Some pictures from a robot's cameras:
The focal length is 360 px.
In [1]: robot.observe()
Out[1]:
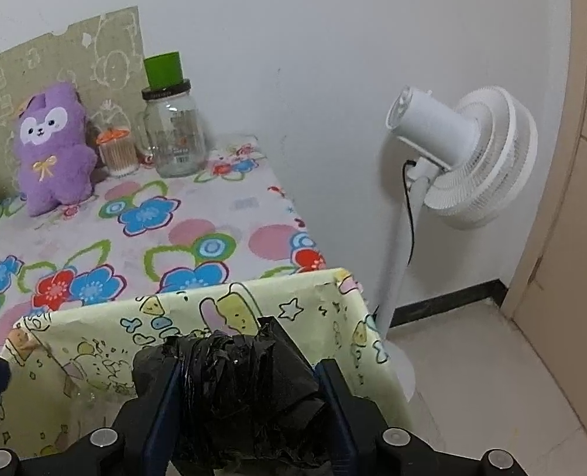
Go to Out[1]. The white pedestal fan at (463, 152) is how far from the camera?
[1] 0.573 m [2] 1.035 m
[1]
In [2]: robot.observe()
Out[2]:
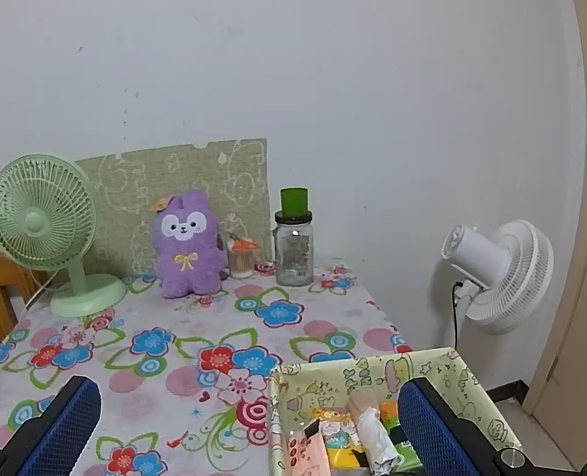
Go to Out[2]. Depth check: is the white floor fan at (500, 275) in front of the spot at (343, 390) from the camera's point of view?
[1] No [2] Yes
[1]
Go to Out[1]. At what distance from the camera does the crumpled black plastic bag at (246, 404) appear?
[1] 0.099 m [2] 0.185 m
[1]
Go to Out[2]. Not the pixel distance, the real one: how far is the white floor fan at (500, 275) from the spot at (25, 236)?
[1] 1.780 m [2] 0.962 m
[2]
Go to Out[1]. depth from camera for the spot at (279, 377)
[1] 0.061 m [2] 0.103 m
[2]
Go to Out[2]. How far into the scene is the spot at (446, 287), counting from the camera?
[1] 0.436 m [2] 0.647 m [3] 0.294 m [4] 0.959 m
[4]
